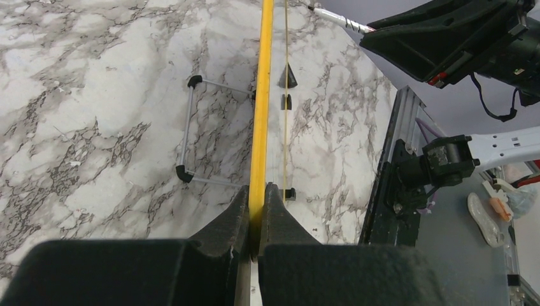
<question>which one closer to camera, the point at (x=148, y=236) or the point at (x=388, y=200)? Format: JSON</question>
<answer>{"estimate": "point at (x=148, y=236)"}</answer>
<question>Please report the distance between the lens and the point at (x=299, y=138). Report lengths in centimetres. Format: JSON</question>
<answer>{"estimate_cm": 48.3}</answer>
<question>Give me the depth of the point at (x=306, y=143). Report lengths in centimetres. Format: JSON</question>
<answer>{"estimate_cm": 48.9}</answer>
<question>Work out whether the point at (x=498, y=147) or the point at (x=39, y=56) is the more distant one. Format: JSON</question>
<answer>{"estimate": "point at (x=498, y=147)"}</answer>
